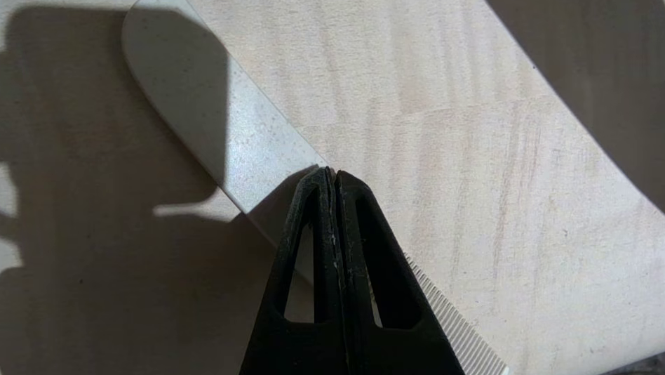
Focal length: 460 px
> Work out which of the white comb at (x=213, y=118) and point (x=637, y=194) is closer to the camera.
I'd say the white comb at (x=213, y=118).
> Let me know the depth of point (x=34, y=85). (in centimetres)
Somewhere near 9.8 centimetres.
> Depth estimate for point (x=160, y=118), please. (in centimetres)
11.0 centimetres or so.
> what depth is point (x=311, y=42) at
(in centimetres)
Looks like 12.3 centimetres.
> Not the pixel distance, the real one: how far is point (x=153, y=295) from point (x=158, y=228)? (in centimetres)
Estimated: 1.8 centimetres.
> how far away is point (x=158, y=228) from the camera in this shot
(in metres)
0.114 metres or so.
